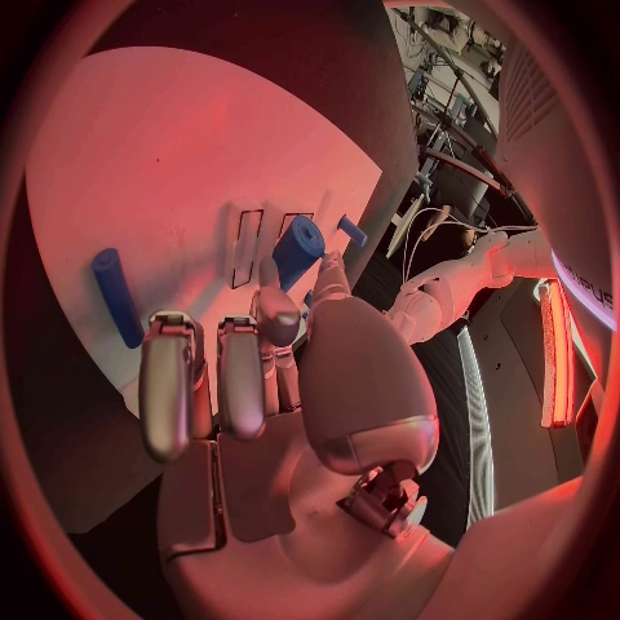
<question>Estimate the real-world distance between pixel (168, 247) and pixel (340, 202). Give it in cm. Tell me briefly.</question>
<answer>19.6cm</answer>
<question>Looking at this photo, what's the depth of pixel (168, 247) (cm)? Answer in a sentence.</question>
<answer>It's about 7.9cm away.</answer>
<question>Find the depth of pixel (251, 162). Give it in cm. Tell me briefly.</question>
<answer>About 9.0cm from the camera.</answer>
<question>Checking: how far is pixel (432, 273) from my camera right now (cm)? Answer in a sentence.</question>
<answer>Pixel (432, 273) sits about 31.2cm away.</answer>
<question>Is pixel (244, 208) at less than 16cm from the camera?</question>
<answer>yes</answer>
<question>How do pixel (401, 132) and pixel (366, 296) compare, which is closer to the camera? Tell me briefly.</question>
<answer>Should be pixel (401, 132).</answer>
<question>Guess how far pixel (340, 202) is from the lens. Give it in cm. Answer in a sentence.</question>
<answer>I'd estimate 20.6cm.</answer>
